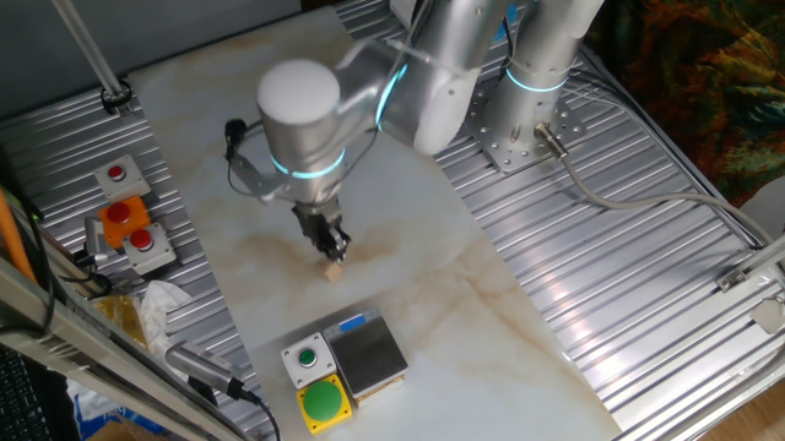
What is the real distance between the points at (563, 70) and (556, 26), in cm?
12.3
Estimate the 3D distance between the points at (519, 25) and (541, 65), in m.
0.083
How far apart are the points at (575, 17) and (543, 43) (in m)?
0.083
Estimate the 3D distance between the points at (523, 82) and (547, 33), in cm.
12.6
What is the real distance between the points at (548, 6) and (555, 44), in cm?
7.8
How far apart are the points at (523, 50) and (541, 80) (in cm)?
7.1
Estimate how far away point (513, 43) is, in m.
1.046
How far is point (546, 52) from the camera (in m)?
0.998
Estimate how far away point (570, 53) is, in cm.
101.4
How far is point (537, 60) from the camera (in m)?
1.019
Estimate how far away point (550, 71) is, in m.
1.038
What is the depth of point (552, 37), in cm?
96.8
